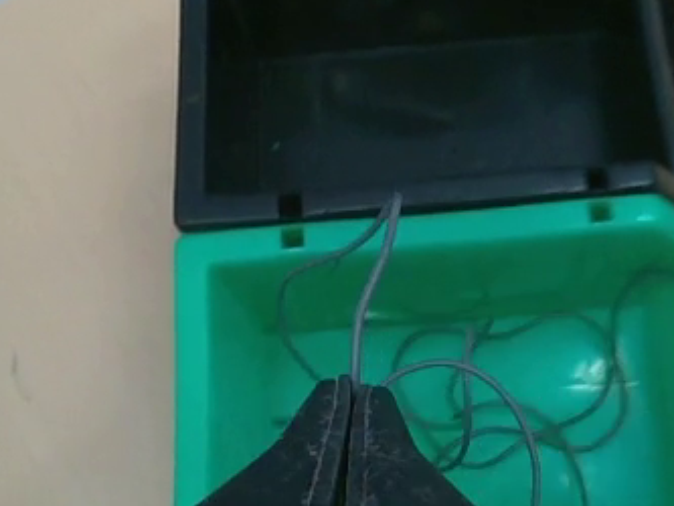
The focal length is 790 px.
nearer the camera, the green bin @ column 229, row 330 or the black bin @ column 422, row 37:
the green bin
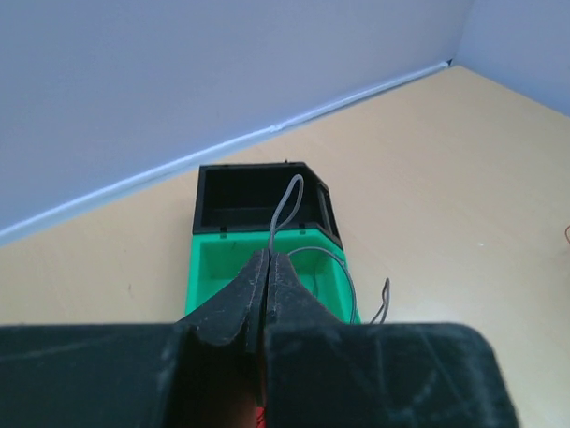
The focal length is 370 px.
nearer the camera, the spot at pixel column 382, row 121 or the green bin @ column 208, row 270:
the green bin @ column 208, row 270
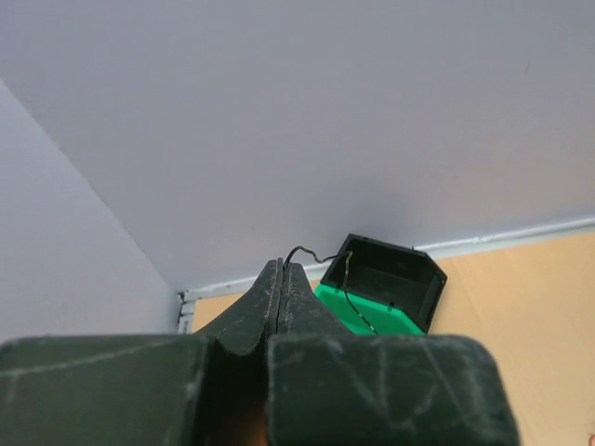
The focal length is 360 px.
nearer the camera, the spot at pixel column 138, row 285 or the spot at pixel column 448, row 103:
the spot at pixel column 448, row 103
